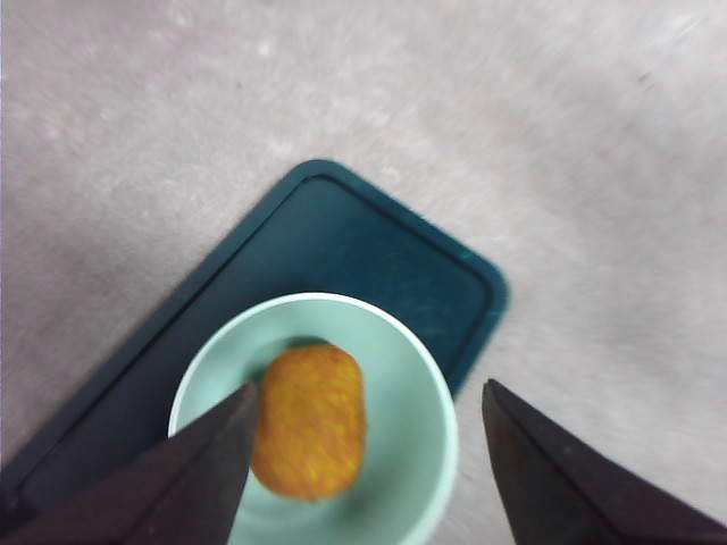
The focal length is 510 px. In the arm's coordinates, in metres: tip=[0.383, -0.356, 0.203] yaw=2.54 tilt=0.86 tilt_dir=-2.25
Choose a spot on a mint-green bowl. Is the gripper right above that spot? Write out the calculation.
Mint-green bowl: at (431, 376)
Spot straight below the gripper: (351, 471)
Error right in the picture ≈ 0.037 m
Error up in the picture ≈ 0.040 m
Picture right, in the arm's axes = (cos(yaw), sin(yaw)) = (cos(2.54), sin(2.54)) = (-0.824, 0.566)
Picture up, in the arm's axes = (-sin(yaw), cos(yaw)) = (-0.566, -0.824)
Move = error right × picture right + error up × picture up = 0.037 × (-0.824, 0.566) + 0.040 × (-0.566, -0.824) = (-0.053, -0.012) m
Target = tip + move = (0.383, -0.356) + (-0.053, -0.012) = (0.330, -0.368) m
Length of the move = √((-0.053)² + (-0.012)²) = 0.054 m
Lined up (within 0.02 m)? 0.054 ≥ 0.02, so no
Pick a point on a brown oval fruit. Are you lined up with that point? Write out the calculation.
Brown oval fruit: at (309, 421)
Spot straight below the gripper: (351, 471)
Error right in the picture ≈ -0.019 m
Error up in the picture ≈ 0.019 m
Picture right, in the arm's axes = (cos(yaw), sin(yaw)) = (cos(2.54), sin(2.54)) = (-0.824, 0.566)
Picture up, in the arm's axes = (-sin(yaw), cos(yaw)) = (-0.566, -0.824)
Move = error right × picture right + error up × picture up = -0.019 × (-0.824, 0.566) + 0.019 × (-0.566, -0.824) = (0.005, -0.026) m
Target = tip + move = (0.383, -0.356) + (0.005, -0.026) = (0.388, -0.382) m
Length of the move = √(0.005² + (-0.026)²) = 0.026 m
Lined up (within 0.02 m)? 0.026 ≥ 0.02, so no
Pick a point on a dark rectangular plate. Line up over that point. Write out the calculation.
Dark rectangular plate: at (342, 239)
Spot straight below the gripper: (351, 471)
Error right in the picture ≈ -0.006 m
Error up in the picture ≈ 0.141 m
Picture right, in the arm's axes = (cos(yaw), sin(yaw)) = (cos(2.54), sin(2.54)) = (-0.824, 0.566)
Picture up, in the arm's axes = (-sin(yaw), cos(yaw)) = (-0.566, -0.824)
Move = error right × picture right + error up × picture up = -0.006 × (-0.824, 0.566) + 0.141 × (-0.566, -0.824) = (-0.075, -0.120) m
Target = tip + move = (0.383, -0.356) + (-0.075, -0.120) = (0.308, -0.476) m
Length of the move = √((-0.075)² + (-0.120)²) = 0.142 m
Lined up before moving (within 0.02 m)? 0.142 ≥ 0.02, so no
